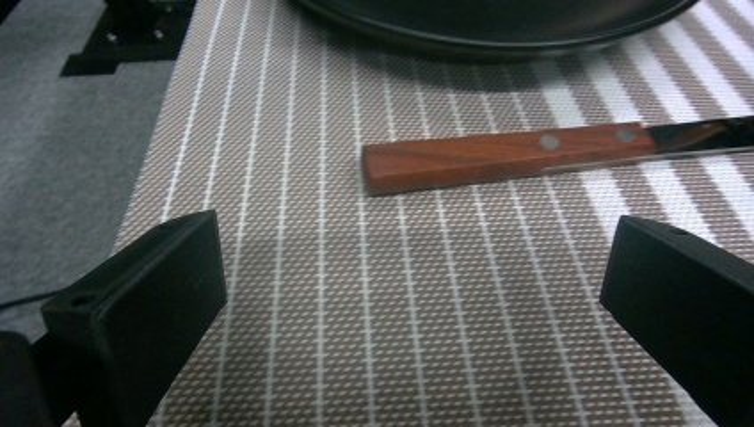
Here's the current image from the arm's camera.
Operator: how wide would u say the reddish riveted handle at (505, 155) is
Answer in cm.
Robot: 1.4 cm.
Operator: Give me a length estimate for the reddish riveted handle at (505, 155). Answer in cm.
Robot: 9.8 cm.
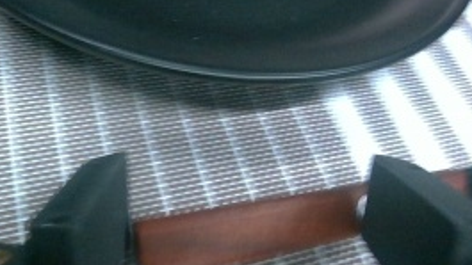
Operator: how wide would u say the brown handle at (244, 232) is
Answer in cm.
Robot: 1.5 cm.
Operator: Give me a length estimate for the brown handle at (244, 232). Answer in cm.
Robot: 5.6 cm.
